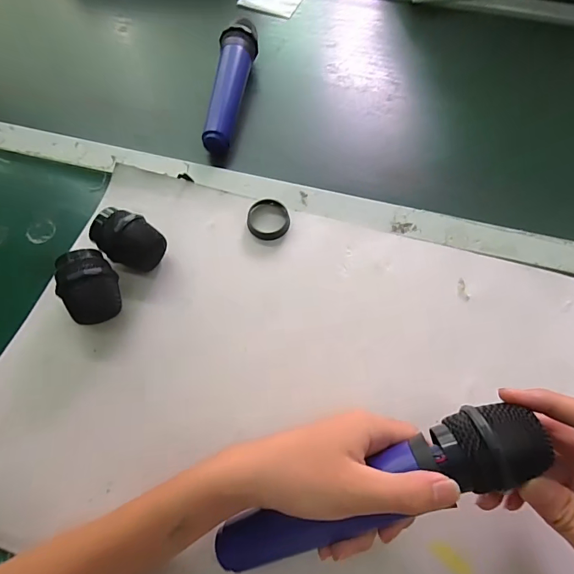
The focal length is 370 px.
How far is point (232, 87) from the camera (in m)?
0.428
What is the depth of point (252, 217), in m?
0.368
